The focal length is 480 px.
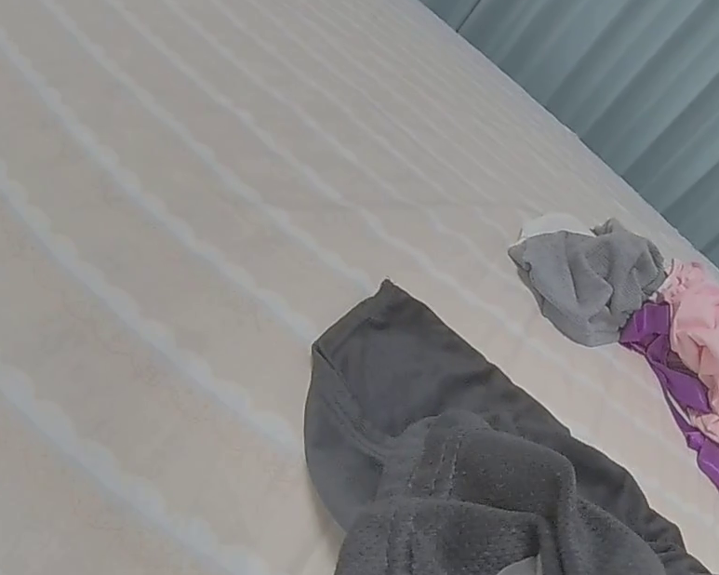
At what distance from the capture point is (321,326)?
1.157 ft

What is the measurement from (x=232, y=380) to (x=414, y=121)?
497 mm

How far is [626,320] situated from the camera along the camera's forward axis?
0.53 meters

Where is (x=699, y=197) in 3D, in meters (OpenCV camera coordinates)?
(1.110, -0.335, 1.339)

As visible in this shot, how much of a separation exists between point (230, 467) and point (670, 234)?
1.22m

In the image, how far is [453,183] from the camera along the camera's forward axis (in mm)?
602

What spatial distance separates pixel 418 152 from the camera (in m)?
0.61

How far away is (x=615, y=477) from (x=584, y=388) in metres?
0.13

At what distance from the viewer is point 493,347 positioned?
416mm

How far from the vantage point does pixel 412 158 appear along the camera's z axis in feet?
1.95

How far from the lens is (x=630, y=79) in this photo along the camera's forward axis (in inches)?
52.84

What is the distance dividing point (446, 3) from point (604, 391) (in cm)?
159.9

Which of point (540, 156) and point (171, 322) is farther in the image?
point (540, 156)

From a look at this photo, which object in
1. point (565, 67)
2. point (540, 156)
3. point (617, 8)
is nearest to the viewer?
point (540, 156)

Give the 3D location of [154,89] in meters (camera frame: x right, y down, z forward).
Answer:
(-0.196, -0.177, 0.448)

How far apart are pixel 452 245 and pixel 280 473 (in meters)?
0.31

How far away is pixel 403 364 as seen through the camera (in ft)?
1.11

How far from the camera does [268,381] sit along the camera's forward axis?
30.3cm

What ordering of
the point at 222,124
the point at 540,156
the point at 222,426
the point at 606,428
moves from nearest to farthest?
the point at 222,426
the point at 606,428
the point at 222,124
the point at 540,156

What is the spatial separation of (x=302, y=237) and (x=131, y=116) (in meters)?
0.18

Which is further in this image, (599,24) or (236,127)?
(599,24)

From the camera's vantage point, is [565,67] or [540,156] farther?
[565,67]

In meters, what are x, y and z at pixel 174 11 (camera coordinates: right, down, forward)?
(-0.242, -0.322, 0.566)
